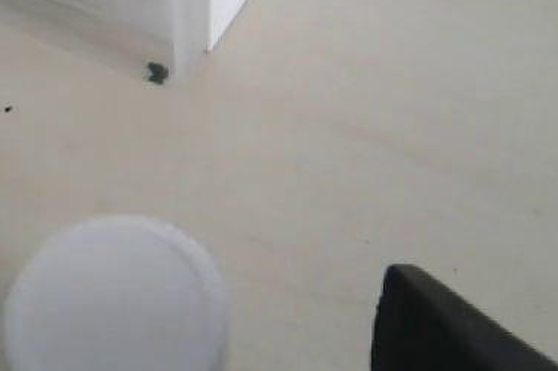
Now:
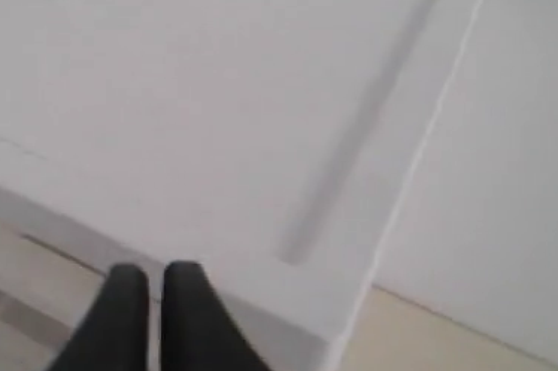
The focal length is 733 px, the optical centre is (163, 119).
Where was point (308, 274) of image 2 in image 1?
out of view
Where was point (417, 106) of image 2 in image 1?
out of view
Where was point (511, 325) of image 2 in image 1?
out of view
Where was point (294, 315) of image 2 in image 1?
out of view
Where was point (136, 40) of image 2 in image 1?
out of view
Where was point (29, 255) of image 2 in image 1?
out of view
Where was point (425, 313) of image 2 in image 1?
out of view
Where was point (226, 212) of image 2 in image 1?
out of view
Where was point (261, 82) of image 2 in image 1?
out of view
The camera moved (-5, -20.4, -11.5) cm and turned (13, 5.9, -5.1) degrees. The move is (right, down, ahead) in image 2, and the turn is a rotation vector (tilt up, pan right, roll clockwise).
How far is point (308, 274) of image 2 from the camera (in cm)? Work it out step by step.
Same point in image 1: out of view, so can't triangulate
Estimated depth ≈ 22.3 cm
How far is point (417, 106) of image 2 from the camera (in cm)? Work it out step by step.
Same point in image 1: out of view, so can't triangulate
Estimated depth ≈ 29.7 cm
